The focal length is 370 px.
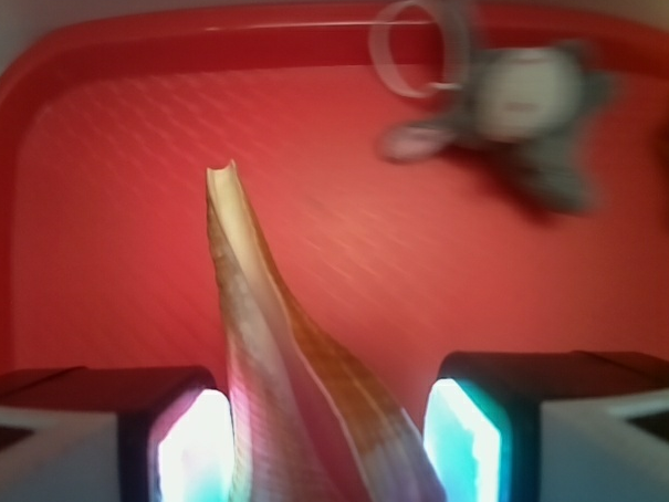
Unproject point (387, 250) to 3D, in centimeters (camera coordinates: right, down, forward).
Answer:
(2.2, 0.0, 15.5)

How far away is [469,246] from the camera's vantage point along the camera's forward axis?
0.16 metres

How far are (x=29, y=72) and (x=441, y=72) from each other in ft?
0.59

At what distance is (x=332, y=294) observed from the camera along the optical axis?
0.500 ft

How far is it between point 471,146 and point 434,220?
0.03m

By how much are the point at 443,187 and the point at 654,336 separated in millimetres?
123

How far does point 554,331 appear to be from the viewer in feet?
0.52

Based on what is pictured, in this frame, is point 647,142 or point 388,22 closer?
point 388,22

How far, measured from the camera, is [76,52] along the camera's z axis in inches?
5.52

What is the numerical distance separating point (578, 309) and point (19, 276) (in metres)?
0.25

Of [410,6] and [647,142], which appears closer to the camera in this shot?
[410,6]

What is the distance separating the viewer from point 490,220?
15.9 cm

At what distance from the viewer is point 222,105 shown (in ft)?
0.50

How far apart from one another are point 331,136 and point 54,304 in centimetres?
13.8

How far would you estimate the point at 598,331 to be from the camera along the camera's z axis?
16.1 centimetres

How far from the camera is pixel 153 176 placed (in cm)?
14.9

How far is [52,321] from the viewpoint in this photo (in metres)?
0.14

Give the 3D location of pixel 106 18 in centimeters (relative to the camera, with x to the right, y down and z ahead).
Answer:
(-9.6, -9.9, 14.1)

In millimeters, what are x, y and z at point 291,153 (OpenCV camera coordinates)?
(-18, -41, 154)
